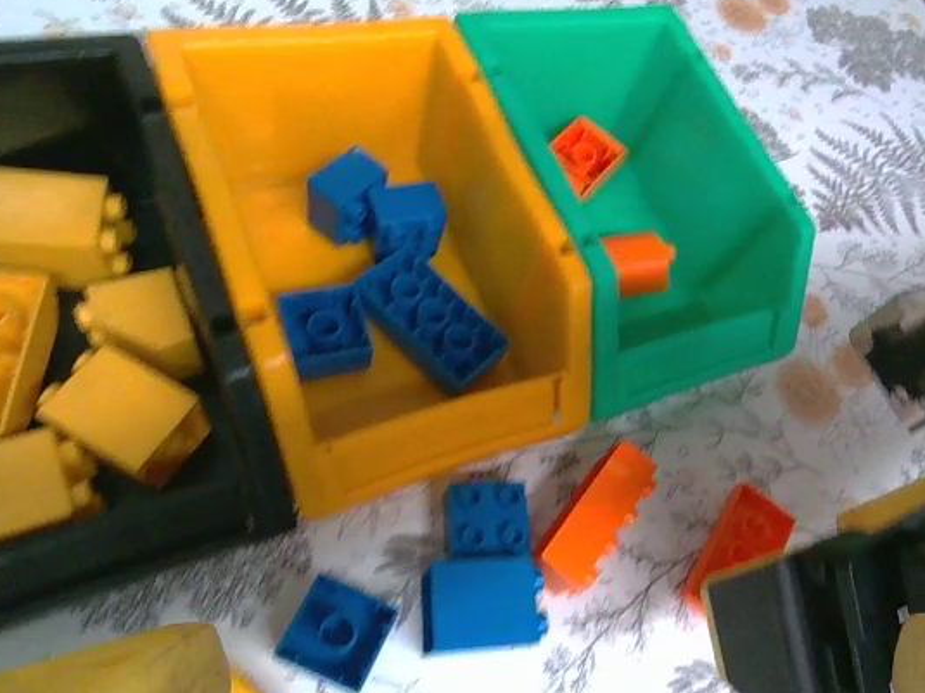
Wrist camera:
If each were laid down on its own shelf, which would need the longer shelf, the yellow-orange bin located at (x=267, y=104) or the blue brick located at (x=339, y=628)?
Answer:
the yellow-orange bin
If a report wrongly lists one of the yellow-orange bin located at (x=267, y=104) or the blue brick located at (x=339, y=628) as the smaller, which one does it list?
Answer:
the yellow-orange bin
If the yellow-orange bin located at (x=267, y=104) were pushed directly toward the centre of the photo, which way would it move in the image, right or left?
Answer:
right
